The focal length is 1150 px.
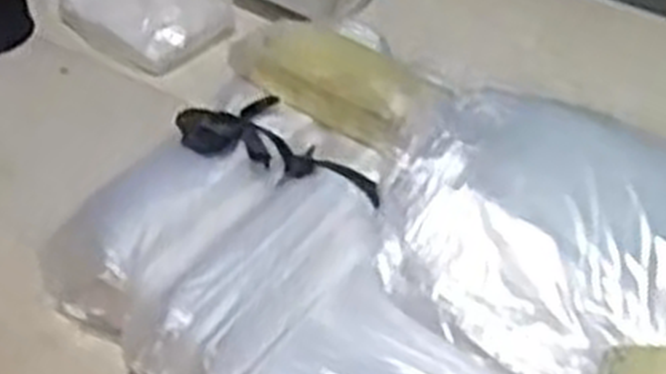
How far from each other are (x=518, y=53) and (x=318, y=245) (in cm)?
28.4

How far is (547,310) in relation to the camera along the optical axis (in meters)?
0.633

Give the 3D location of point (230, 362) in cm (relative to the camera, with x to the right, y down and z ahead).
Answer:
(-5.7, 9.8, 63.6)

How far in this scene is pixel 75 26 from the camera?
917mm

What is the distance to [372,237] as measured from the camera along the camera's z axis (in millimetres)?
710

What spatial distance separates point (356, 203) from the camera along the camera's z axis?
0.729 metres

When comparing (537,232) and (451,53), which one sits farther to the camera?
(451,53)

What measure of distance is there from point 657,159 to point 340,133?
206mm

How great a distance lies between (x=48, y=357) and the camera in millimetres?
685

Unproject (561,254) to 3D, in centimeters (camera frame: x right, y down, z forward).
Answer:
(12.8, 3.8, 64.6)

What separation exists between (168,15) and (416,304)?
355 millimetres

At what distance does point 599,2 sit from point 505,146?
31.4 cm

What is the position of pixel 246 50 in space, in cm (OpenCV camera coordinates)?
(-6.0, -9.5, 80.3)

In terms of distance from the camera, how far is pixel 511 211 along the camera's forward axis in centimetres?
66.5

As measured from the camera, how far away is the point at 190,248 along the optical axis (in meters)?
0.672

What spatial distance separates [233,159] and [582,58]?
309 mm

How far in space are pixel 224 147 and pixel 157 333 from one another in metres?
0.151

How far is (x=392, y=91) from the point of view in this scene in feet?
2.528

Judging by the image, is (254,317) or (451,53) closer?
(254,317)

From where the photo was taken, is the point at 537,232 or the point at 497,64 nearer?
the point at 537,232

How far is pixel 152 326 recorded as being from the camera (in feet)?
2.097
